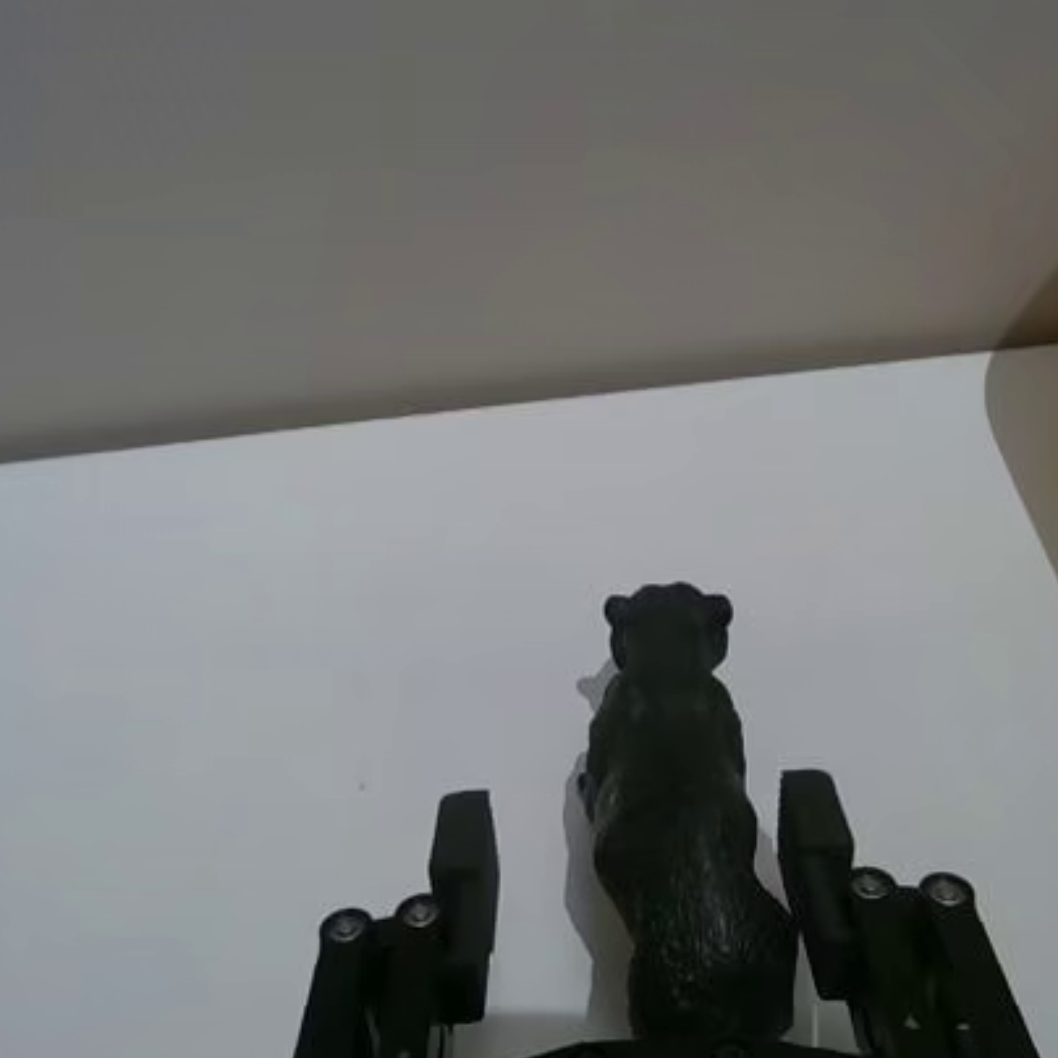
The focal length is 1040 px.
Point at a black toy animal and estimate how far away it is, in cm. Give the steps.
Location: (676, 826)
Edges: (594, 836), (753, 804)
Apparent size = √((753 - 594)² + (836 - 804)²) = 162 px
Physical size ≈ 2.5 cm
Depth = focal length × physical size / apparent size = 1040 × 2.5 / 162 = 16.0 cm
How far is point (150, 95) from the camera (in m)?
0.19
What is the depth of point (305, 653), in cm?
21.3
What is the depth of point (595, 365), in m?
0.26
